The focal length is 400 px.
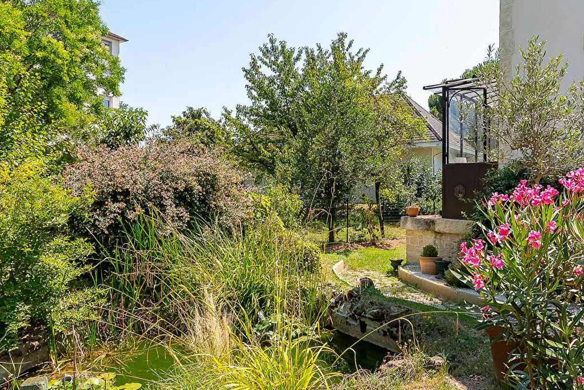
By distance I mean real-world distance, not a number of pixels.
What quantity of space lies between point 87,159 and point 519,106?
5.62 metres

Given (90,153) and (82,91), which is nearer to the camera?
(90,153)

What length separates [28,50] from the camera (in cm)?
1812

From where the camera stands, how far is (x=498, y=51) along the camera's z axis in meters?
5.70

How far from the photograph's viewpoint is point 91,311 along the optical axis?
14.4 feet

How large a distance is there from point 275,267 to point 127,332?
5.96 feet

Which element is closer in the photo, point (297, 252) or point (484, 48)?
point (297, 252)

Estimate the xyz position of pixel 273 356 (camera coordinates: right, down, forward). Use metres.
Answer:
(-0.11, 1.10, 2.77)

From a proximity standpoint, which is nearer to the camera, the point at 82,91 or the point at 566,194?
the point at 566,194

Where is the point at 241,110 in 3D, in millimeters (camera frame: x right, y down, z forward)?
(-1564, -2733, 12923)

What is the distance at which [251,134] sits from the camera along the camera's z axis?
1239 centimetres

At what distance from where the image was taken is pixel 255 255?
4.31 meters

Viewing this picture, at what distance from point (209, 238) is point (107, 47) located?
2660cm

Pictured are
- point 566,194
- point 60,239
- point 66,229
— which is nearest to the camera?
point 566,194

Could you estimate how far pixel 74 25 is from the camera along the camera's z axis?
22.4 metres

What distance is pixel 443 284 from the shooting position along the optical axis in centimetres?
541

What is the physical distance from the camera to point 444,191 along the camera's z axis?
250 inches

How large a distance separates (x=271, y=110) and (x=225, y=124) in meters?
1.68

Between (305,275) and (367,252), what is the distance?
15.5 feet

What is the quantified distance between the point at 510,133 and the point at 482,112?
2.58 feet

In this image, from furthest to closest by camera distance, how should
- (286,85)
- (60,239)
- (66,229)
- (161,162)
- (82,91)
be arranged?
(82,91)
(286,85)
(161,162)
(66,229)
(60,239)

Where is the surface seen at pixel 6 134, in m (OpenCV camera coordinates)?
(-3.47, -0.75, 5.21)

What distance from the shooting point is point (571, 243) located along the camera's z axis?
63.3 inches
